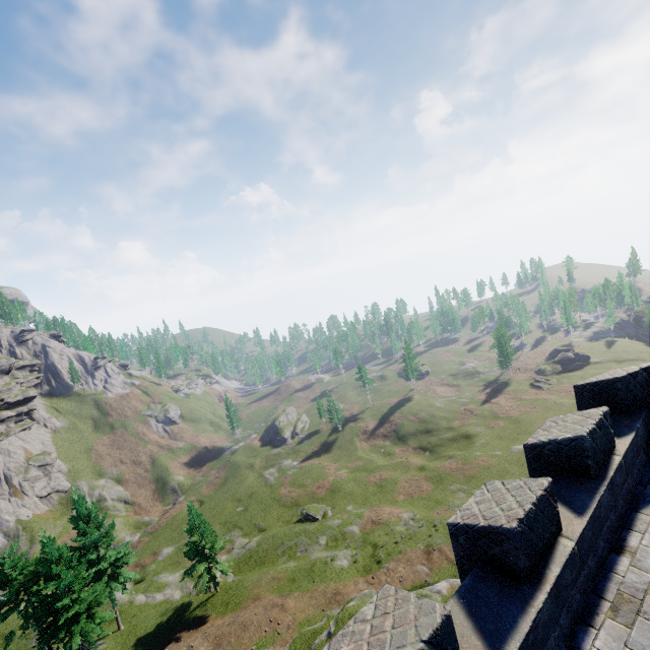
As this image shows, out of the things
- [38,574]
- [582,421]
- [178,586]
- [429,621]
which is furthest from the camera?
[178,586]

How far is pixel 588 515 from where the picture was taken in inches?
216

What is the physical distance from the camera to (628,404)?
7895mm

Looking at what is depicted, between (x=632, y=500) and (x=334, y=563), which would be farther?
(x=334, y=563)

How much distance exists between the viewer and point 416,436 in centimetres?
7038

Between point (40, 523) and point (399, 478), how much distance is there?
6290 centimetres

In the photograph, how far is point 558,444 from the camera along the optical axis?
6539mm

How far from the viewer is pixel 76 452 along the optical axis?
71.9 metres

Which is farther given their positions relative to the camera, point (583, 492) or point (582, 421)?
point (582, 421)

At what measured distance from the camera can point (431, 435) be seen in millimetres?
68438

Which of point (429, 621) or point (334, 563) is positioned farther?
point (334, 563)

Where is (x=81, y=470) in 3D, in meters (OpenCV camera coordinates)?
(-51.55, 30.89, 68.88)

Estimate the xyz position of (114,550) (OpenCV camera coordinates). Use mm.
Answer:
(-21419, 22967, 33031)

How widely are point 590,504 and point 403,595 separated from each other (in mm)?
3882

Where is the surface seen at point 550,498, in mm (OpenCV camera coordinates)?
(3610, 2766, 5191)

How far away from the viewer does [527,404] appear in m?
67.0

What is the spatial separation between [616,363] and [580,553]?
3718 inches

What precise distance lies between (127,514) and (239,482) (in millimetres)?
22305

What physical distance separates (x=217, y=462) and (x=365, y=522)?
48.3 m

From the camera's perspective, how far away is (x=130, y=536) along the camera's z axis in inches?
2264

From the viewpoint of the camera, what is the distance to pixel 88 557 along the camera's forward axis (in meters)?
30.7

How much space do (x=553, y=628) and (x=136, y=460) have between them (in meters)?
89.3

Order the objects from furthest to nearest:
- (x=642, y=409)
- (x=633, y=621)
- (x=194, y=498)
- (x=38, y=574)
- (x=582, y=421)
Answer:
(x=194, y=498)
(x=38, y=574)
(x=642, y=409)
(x=582, y=421)
(x=633, y=621)
